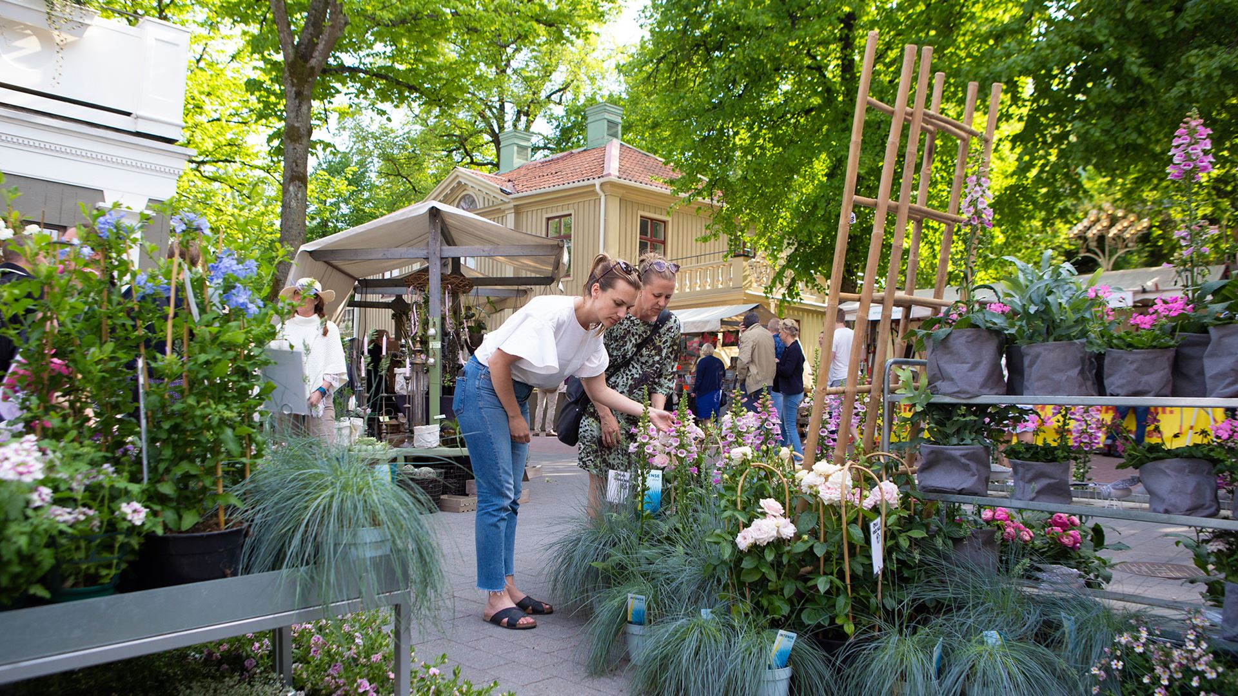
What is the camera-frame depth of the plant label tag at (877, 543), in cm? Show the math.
Edge pixels: (875, 519), (879, 575)
Actual size across the line of sight ≈ 19.2 cm
Apparent size = √((879 - 875)² + (575 - 519)²) = 56 px
Focal length ≈ 870 px
Distance from the camera = focal length · actual size / apparent size = 870 · 19.2 / 56 = 298.3 cm
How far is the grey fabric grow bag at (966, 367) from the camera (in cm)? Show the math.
Edge pixels: (926, 366), (1002, 366)
Actual size across the line of sight ≈ 28.8 cm
Apparent size = 1002 - 926 = 76 px
Distance from the camera = focal length · actual size / apparent size = 870 · 28.8 / 76 = 329.7 cm
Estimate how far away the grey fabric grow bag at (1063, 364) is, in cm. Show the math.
Edge pixels: (1023, 366), (1094, 366)
Actual size across the line of sight ≈ 25.5 cm
Apparent size = 1094 - 1023 = 71 px
Distance from the camera = focal length · actual size / apparent size = 870 · 25.5 / 71 = 312.5 cm
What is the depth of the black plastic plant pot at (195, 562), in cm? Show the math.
Edge pixels: (131, 565), (241, 556)
Actual size across the line of sight ≈ 26.4 cm
Apparent size = √((241 - 131)² + (565 - 556)²) = 110 px
Distance from the camera = focal length · actual size / apparent size = 870 · 26.4 / 110 = 208.8 cm
